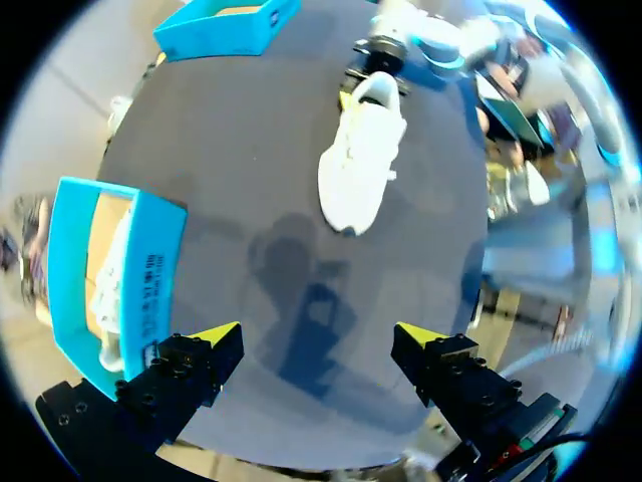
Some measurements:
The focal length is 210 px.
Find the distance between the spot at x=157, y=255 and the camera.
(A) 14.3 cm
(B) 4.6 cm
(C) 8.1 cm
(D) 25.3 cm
(D)
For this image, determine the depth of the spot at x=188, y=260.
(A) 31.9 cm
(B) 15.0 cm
(A)
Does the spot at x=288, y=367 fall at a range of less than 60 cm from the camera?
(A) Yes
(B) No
(A)
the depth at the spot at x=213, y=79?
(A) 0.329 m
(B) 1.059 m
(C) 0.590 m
(A)
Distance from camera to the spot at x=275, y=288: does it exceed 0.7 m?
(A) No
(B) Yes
(A)
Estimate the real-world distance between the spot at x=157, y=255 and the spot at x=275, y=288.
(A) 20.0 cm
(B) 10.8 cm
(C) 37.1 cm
(A)
